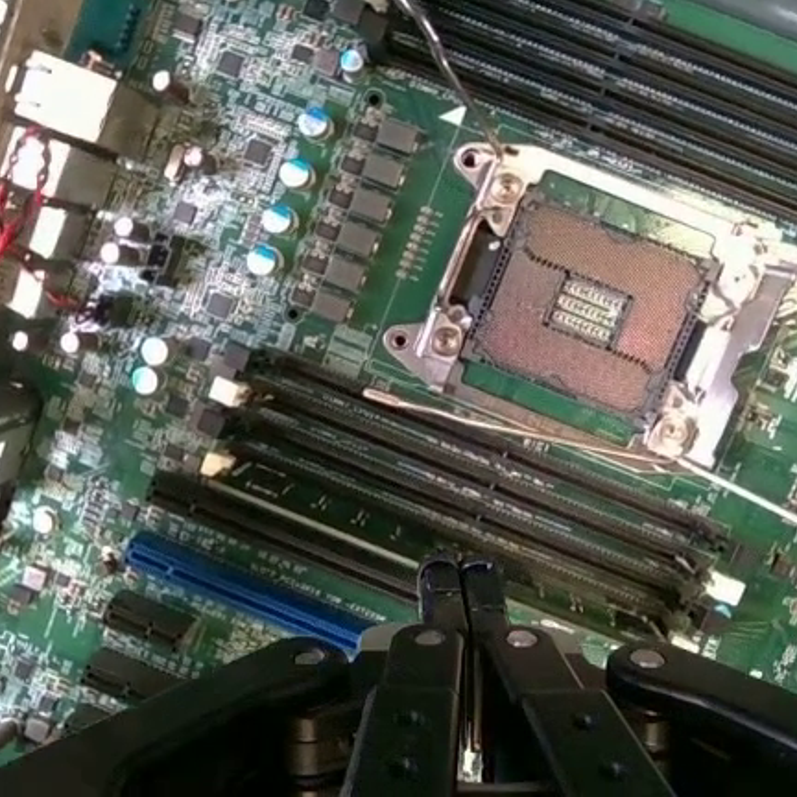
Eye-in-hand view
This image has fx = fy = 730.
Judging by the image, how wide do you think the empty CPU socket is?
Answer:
5.8 centimeters
